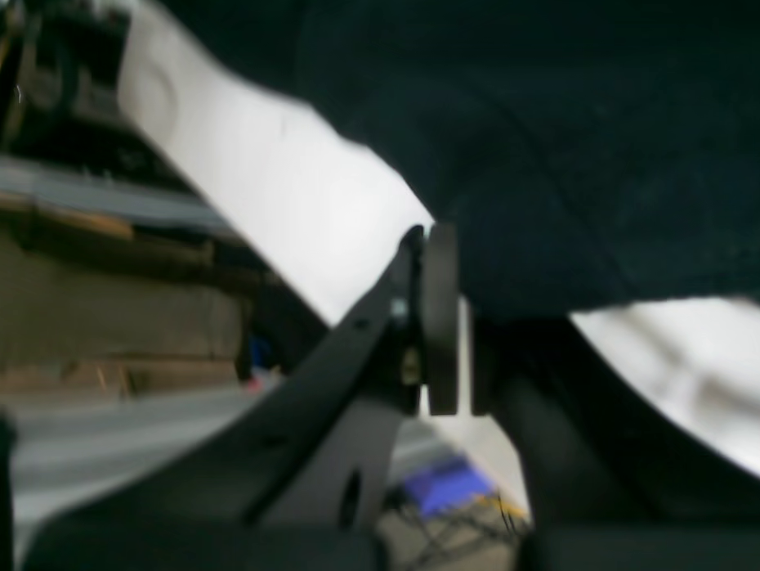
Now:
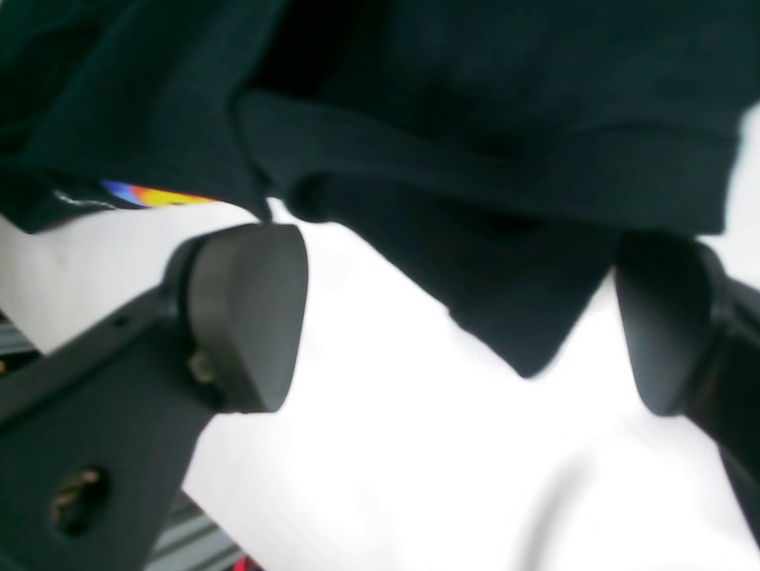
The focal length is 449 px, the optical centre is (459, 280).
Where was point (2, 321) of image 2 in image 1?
[139, 185]
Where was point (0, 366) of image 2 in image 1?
[128, 229]
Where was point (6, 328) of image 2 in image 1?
[141, 193]
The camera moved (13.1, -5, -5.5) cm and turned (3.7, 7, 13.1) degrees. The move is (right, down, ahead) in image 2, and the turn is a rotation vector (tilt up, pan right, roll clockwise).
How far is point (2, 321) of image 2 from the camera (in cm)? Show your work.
Match in image 1: (139, 185)
Lens distortion: too large to triangulate
Depth ≈ 83.2 cm
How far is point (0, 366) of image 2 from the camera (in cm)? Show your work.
Match in image 1: (128, 229)
Lens distortion: too large to triangulate
Depth ≈ 86.9 cm
